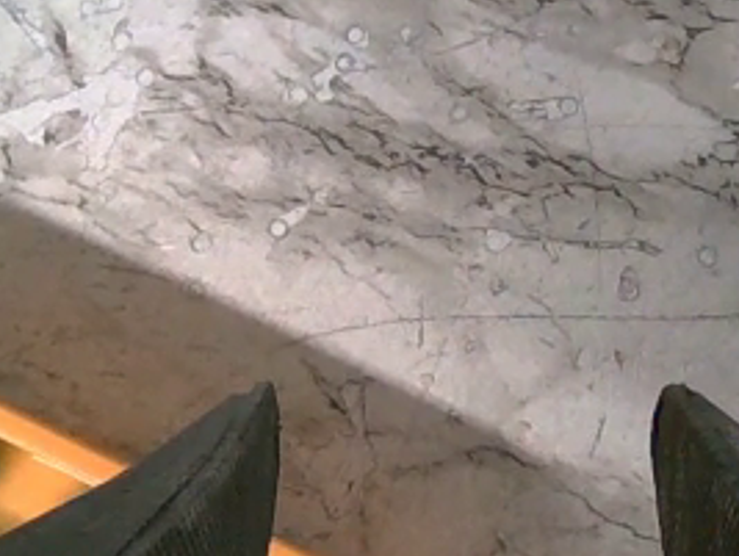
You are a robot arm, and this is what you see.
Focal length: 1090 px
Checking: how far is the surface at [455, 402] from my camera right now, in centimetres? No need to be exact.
The camera is 28 cm from the surface at [455, 402].
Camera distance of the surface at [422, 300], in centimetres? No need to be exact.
It's about 28 cm away.
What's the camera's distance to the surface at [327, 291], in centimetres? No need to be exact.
Approximately 28 cm.
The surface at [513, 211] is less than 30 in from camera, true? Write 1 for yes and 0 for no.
1
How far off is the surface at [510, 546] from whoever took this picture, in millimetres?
It's about 273 mm away.
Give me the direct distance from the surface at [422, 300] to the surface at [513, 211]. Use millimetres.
The distance is about 33 mm.
